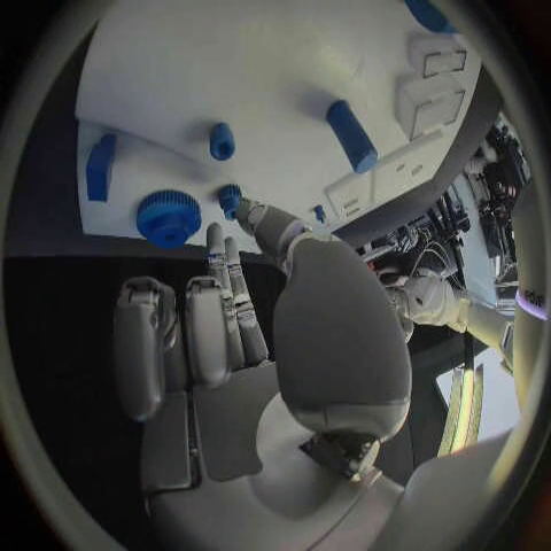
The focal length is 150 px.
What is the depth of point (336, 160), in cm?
12.4
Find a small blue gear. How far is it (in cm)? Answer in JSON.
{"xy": [230, 199], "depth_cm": 12.3}
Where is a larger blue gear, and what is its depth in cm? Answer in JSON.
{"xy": [168, 217], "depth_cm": 10.9}
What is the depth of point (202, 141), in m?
0.071
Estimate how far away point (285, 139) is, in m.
0.089
